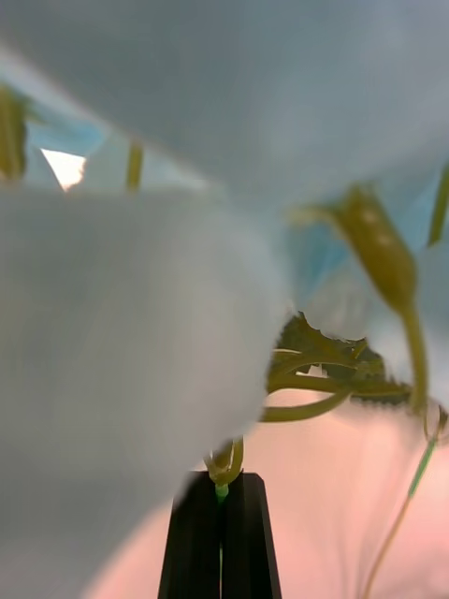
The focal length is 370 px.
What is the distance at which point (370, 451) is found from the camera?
0.938ft

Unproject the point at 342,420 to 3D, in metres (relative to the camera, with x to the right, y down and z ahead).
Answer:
(0.093, 0.094, 0.284)

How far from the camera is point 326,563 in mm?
285

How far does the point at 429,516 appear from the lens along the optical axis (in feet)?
0.943

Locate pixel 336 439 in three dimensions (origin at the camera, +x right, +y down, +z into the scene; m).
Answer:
(0.089, 0.109, 0.285)

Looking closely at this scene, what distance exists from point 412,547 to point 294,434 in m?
0.131

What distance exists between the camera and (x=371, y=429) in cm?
28.6

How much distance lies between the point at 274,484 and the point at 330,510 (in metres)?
0.049

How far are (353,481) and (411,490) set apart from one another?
4.8 cm

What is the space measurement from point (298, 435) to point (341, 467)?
1.69 inches

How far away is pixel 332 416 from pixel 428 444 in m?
0.083

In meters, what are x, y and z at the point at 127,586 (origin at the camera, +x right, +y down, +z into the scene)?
(-0.073, 0.221, 0.279)

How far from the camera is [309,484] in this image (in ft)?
0.932

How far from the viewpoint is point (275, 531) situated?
283 mm

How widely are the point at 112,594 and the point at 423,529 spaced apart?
0.247 metres

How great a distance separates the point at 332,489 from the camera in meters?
0.285

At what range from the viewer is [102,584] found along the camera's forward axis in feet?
0.884

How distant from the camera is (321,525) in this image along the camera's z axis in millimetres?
285
